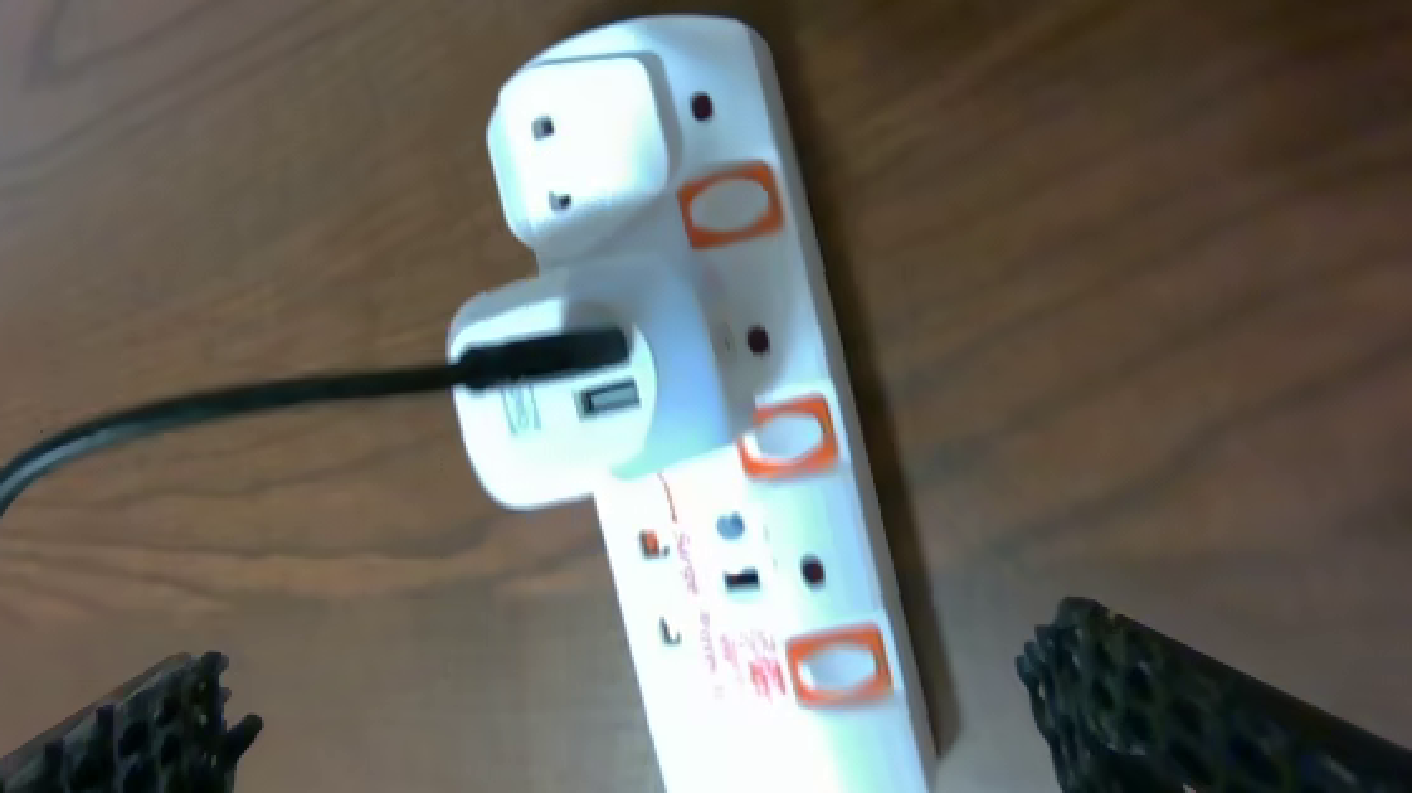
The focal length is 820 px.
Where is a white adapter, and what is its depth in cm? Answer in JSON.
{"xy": [554, 404], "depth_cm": 17.5}
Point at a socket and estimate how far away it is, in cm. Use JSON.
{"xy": [771, 494], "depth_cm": 19.1}
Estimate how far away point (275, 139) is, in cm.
28.7
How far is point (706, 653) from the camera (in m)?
0.204
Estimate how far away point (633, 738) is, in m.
0.247
